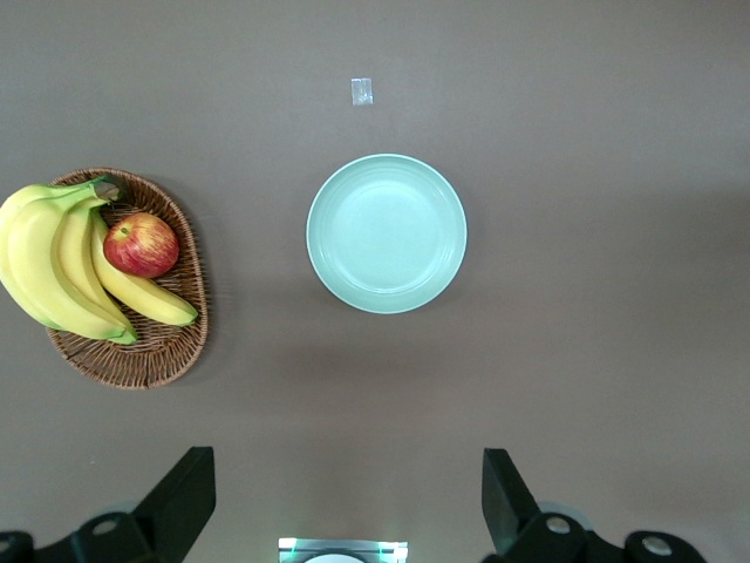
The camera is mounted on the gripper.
Q: To aim the TCP right at the mint-green plate @ (387, 232), is that up or down in the image?
A: up
Q: Give me the side offset to the mint-green plate @ (387, 232), measured from the fingertips. Give it in centimetres. Just the number. Count right as positive.
A: +2.1
Q: How far must you still advance to be level with the mint-green plate @ (387, 232) in centimetres? Just the number.
A: 42.5
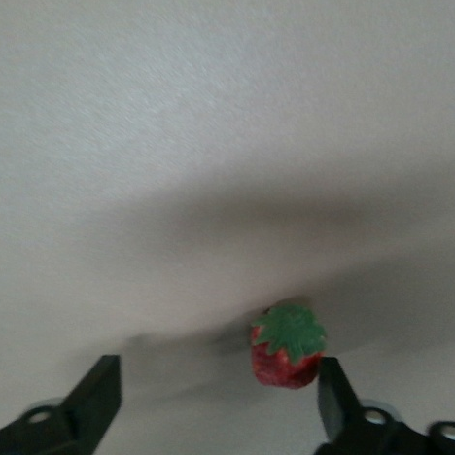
Q: To aim the TCP right at the strawberry @ (288, 344), is that up or down in the image?
A: up
Q: Give me the side offset to the strawberry @ (288, 344), measured from the fingertips. Give it in centimetres. Just the number. Positive means right.
A: +2.8
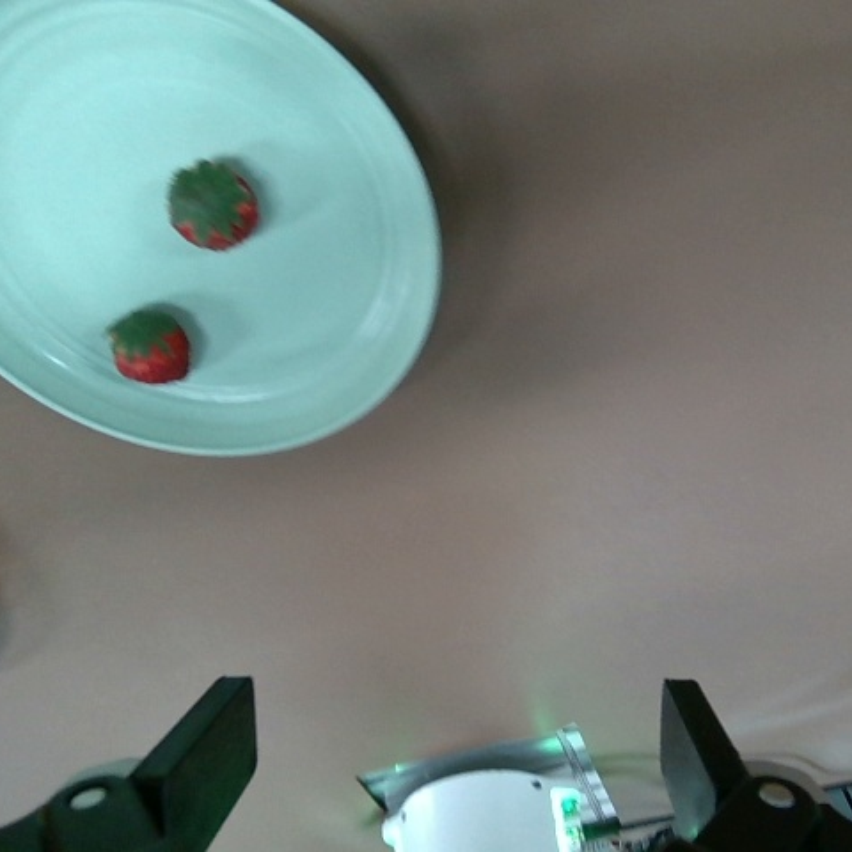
Q: To aim the TCP right at the plate @ (36, 123), is that up or down in the image?
A: up
Q: Give me the side offset to the plate @ (36, 123), measured from the fingertips. Give it in centimetres. Just the number. Use signs: + is right.
A: -15.9
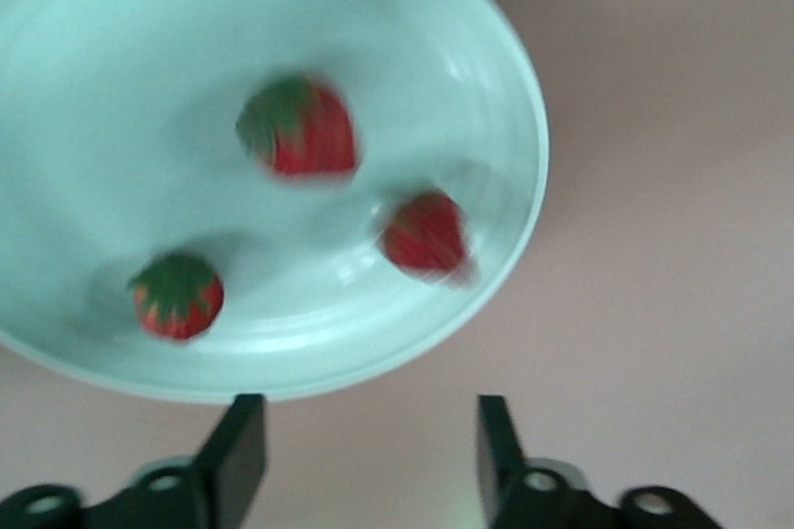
Q: To aim the TCP right at the plate @ (30, 35), is that up or down in the image?
A: up
Q: Give me the side offset to the plate @ (30, 35), measured from the fingertips. Give it in centimetres. Just the number. Use signs: + is right.
A: -9.2
